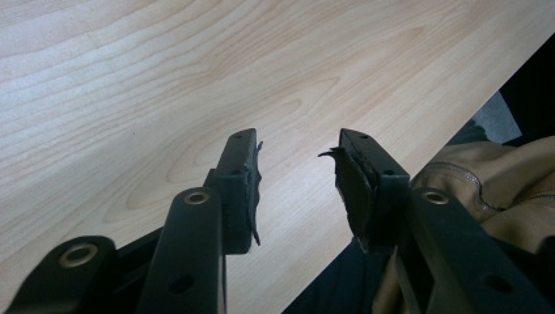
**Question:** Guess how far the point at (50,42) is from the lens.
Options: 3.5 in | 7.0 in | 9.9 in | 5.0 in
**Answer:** 7.0 in

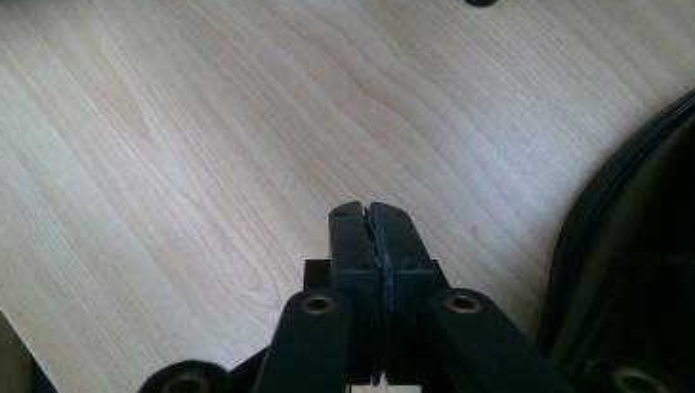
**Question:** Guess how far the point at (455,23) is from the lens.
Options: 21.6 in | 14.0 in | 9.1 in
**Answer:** 9.1 in

